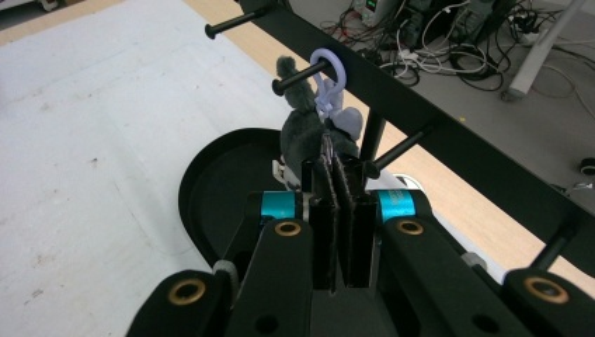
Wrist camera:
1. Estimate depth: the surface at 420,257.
6.1 centimetres
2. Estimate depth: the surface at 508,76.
138.9 centimetres
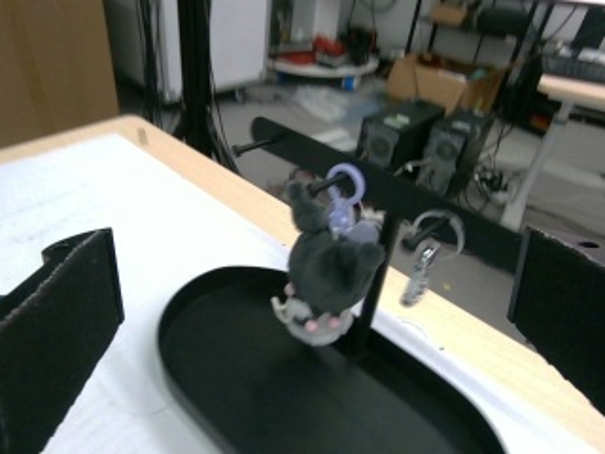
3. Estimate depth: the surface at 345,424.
32.2 centimetres
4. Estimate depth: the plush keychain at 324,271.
28.5 centimetres
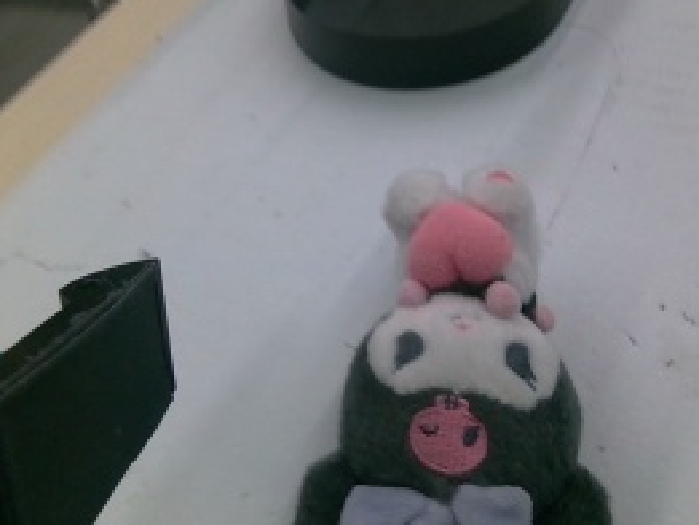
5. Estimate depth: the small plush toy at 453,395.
14.4 centimetres
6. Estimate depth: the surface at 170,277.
24.7 centimetres
